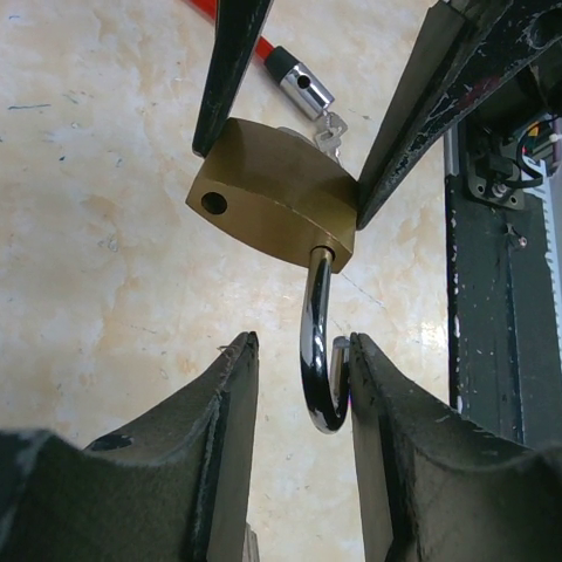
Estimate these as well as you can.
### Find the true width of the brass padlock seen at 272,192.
46 millimeters.

